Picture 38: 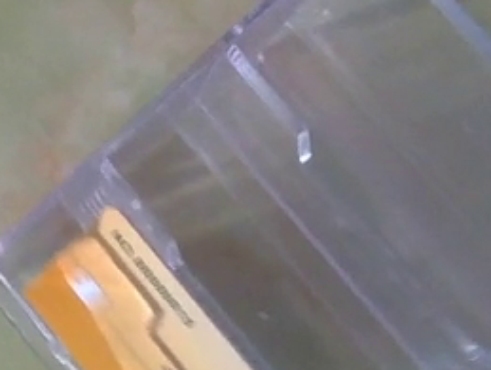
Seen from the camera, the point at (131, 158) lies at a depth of 19.6 cm.
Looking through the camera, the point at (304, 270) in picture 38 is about 19.8 cm away.
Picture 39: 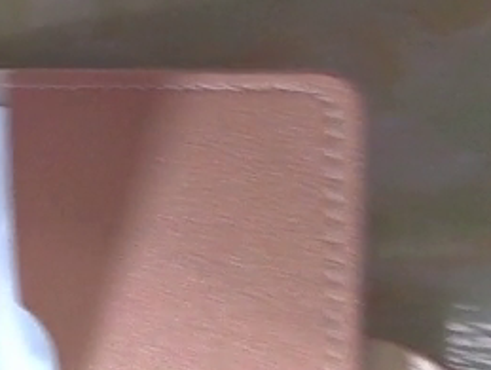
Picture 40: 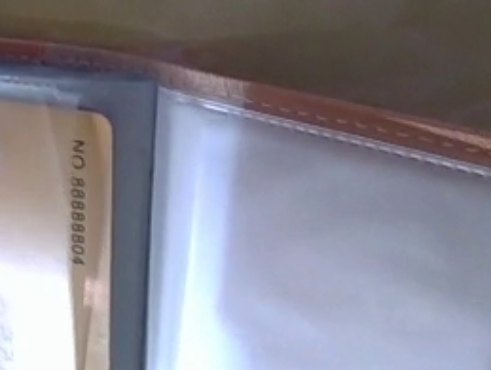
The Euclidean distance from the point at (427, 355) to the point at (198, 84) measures 5.7 cm.
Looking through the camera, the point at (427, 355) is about 12.6 cm away.
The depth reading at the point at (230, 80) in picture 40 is 12.4 cm.
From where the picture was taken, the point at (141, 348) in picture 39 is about 12.8 cm away.
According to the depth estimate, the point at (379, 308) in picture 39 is 13.0 cm from the camera.
